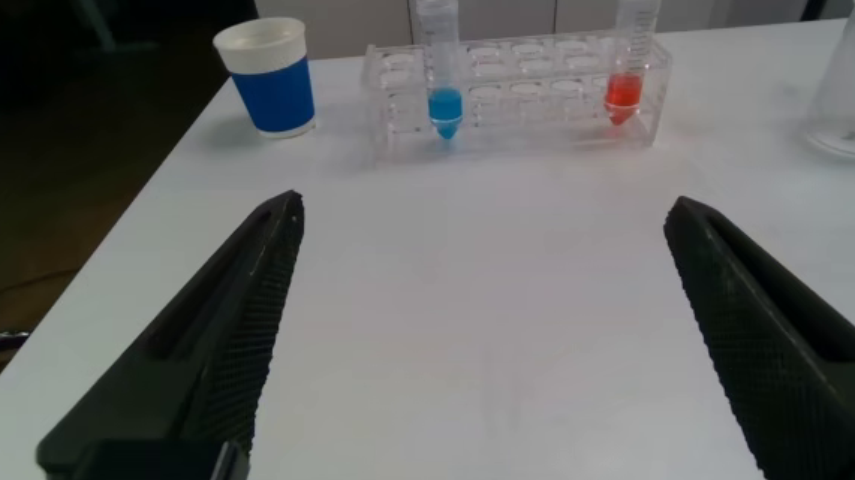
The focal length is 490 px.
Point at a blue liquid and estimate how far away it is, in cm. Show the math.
Pixel: (445, 108)
Edge pixels: (445, 88), (445, 138)
Apparent size = 138 - 88 = 50 px
Actual size ≈ 4.0 cm
Depth = focal length × actual size / apparent size = 490 × 4.0 / 50 = 39.2 cm
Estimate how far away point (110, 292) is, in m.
0.324
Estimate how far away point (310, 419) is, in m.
0.243
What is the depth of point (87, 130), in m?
2.146
